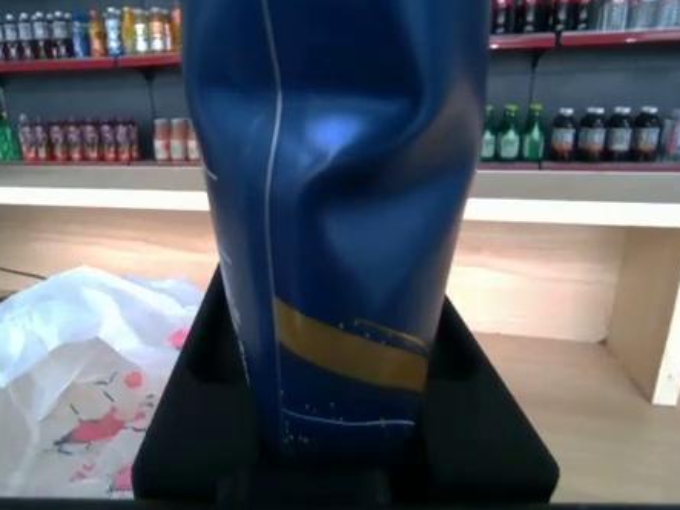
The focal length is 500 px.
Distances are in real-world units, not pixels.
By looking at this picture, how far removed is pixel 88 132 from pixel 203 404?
1850mm

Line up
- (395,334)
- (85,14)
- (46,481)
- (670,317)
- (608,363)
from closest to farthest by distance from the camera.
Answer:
(395,334), (46,481), (670,317), (608,363), (85,14)

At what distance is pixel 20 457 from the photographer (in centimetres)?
37.1

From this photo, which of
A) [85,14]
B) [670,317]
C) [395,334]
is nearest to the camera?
[395,334]

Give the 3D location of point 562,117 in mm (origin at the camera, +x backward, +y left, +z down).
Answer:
(-1698, -697, -437)

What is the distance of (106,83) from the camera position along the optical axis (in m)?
1.768

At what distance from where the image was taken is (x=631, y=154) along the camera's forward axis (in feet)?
5.506

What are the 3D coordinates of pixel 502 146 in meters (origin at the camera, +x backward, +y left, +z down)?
(-1.751, -0.529, -0.359)

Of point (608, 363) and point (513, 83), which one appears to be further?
point (513, 83)

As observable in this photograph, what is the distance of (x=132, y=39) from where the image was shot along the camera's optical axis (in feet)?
5.241

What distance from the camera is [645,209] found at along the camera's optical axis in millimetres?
420

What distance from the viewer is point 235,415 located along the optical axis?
7.3cm

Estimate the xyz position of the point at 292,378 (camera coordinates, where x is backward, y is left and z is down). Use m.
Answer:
(-0.063, 0.006, 0.016)

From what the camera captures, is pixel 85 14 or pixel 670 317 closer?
pixel 670 317

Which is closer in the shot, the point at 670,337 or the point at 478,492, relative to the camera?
the point at 478,492

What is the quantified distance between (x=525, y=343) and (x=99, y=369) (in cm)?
43.0

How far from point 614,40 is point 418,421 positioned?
1839mm

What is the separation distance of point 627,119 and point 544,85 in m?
0.291

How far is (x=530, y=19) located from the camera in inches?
63.92

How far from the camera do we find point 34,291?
0.374 metres

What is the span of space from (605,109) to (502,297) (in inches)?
60.12

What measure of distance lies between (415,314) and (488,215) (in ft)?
1.330

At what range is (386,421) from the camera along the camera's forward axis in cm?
6.9
